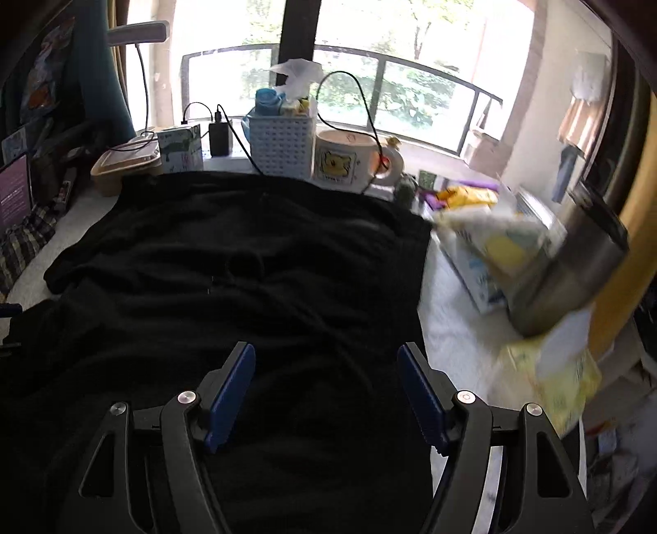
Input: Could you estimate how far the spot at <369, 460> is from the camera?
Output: 5.1 in
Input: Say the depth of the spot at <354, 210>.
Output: 12.5 in
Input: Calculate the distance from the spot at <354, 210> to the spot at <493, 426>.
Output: 11.5 in
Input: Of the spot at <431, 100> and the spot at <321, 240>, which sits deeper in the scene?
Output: the spot at <431, 100>
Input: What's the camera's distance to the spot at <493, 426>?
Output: 2.4 in
